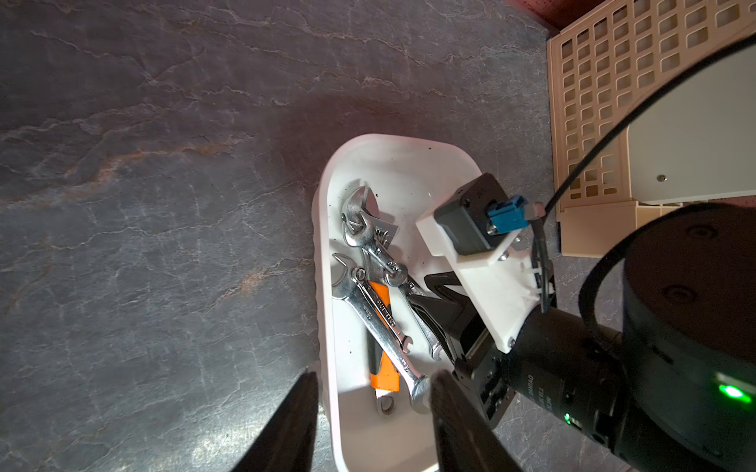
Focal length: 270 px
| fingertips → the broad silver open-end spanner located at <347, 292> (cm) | 14 |
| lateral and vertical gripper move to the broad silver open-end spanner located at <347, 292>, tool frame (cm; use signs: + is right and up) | -2, -6 |
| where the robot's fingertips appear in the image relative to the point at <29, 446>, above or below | above |
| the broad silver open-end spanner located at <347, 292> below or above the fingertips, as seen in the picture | above |
